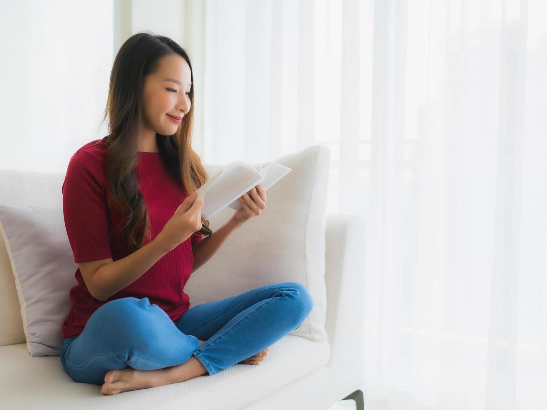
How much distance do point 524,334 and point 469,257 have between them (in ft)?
1.05

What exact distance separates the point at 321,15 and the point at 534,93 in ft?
3.30

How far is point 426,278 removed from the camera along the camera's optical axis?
1829 mm

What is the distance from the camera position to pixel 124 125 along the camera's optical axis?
49.8 inches

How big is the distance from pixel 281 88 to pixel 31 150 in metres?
1.15

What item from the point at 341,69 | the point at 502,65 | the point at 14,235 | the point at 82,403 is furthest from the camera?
the point at 341,69

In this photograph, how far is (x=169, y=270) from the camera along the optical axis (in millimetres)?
1224

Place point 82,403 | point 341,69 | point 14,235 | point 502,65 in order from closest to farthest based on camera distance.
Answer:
point 82,403
point 14,235
point 502,65
point 341,69

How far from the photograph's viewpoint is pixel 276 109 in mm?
2283

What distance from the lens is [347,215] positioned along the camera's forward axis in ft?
5.13

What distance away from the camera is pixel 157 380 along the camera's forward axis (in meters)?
0.98

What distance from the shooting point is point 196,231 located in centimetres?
146

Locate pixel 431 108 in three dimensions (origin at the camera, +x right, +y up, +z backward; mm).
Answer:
(622, 382, -1825)

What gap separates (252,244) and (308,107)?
97 cm

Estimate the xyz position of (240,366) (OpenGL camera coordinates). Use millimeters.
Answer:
(-78, -388, -1120)

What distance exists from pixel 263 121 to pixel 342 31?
578 mm

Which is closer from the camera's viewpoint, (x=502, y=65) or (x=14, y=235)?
(x=14, y=235)

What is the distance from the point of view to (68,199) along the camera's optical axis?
1127 mm

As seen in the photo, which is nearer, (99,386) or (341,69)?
(99,386)

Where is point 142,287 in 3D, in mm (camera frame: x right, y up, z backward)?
(-330, -208, -1176)

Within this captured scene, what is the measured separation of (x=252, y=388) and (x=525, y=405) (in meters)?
1.11

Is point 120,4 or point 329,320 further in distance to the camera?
point 120,4

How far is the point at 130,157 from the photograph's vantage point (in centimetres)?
122
